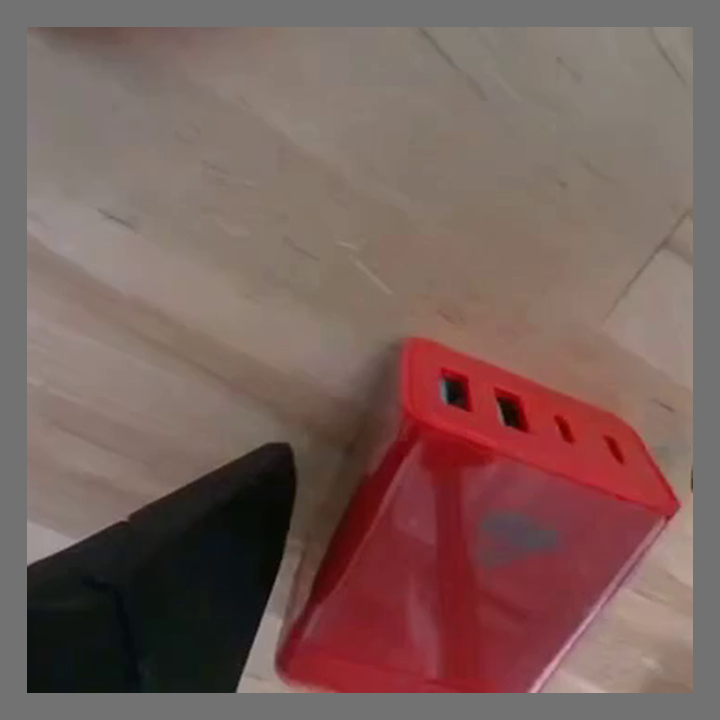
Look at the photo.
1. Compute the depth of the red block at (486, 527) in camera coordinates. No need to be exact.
Somewhere near 0.09 m.
